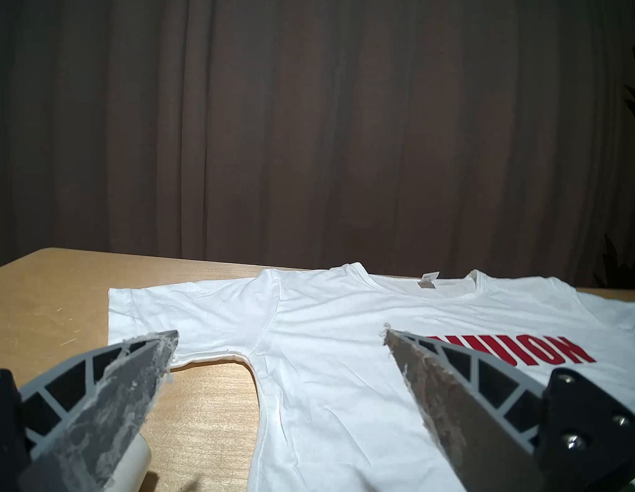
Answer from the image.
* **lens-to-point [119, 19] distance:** 79.6 cm
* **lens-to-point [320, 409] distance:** 20.6 cm
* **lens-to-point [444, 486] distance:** 15.7 cm
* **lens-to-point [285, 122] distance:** 96.8 cm
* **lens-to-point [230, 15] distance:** 85.4 cm
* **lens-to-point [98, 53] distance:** 81.5 cm
